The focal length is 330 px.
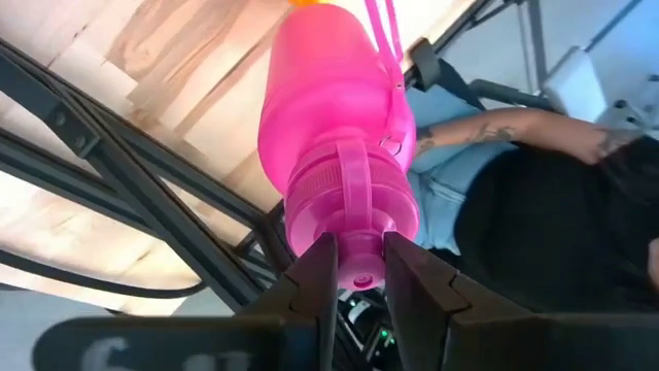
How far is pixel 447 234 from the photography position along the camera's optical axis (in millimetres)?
752

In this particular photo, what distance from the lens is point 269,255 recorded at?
345 mm

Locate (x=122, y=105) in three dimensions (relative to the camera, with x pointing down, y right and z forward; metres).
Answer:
(-0.068, -0.172, 0.271)

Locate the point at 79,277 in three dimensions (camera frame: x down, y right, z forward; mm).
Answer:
(88, -249, 325)

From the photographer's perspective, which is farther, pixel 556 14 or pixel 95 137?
pixel 556 14

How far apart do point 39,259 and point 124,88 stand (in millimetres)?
181

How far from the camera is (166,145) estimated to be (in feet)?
0.998

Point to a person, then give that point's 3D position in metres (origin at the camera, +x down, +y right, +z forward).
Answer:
(535,176), at (-0.022, 0.374, 0.606)

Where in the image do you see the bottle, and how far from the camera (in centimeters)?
(330,113), 13.3 centimeters

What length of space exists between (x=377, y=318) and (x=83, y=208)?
0.399 metres

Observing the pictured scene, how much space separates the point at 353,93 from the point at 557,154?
0.620 metres

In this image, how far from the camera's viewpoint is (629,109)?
2598mm

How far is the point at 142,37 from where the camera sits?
254 mm

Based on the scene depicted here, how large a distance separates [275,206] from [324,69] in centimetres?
28.3

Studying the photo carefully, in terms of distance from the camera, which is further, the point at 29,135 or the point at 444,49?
the point at 444,49

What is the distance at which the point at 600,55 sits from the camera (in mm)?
2065

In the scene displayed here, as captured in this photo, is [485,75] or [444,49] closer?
[444,49]

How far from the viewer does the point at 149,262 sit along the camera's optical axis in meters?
0.356

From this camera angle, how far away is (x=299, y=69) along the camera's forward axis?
14.1cm
